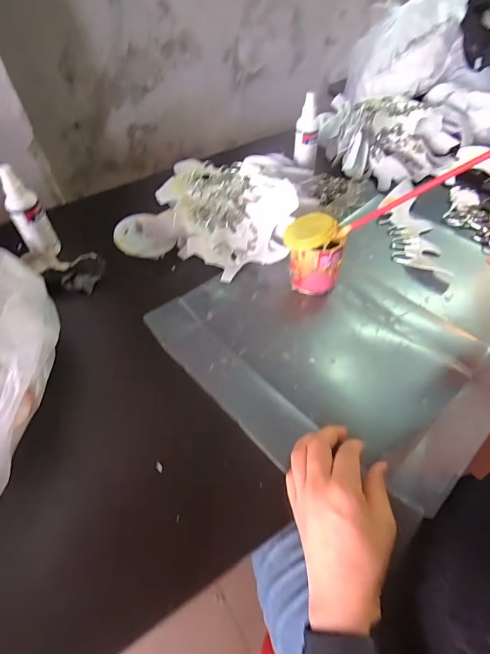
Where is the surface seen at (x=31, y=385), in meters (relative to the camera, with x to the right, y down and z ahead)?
(-0.201, 0.055, 0.365)

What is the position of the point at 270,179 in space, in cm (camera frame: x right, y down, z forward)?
(3.7, -21.0, 54.0)

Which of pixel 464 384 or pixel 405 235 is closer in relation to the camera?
pixel 464 384

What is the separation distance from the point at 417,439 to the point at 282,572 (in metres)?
0.213

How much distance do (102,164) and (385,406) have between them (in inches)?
27.32

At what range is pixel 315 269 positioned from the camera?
1.535 feet

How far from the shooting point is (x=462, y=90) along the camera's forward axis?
0.701m

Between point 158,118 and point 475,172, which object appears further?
point 158,118

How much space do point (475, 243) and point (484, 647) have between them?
53.2 centimetres

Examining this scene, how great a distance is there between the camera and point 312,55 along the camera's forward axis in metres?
0.913

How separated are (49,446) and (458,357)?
542 mm

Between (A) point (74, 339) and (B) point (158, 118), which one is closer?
(A) point (74, 339)

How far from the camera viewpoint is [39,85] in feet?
2.042

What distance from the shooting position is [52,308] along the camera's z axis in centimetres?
41.5

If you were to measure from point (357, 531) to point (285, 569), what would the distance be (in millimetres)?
198

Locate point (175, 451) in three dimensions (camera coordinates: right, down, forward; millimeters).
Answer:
(-106, 190, 592)

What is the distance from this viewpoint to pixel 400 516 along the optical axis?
33.4cm

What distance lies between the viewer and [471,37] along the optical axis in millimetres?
722

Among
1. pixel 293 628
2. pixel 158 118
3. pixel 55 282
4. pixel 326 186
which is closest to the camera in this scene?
pixel 293 628

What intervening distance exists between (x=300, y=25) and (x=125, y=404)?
0.955 meters

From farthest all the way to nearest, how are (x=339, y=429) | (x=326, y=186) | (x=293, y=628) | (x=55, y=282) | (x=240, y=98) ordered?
(x=240, y=98), (x=326, y=186), (x=55, y=282), (x=293, y=628), (x=339, y=429)

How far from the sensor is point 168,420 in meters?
0.595

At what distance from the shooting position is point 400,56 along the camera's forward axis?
0.772 metres
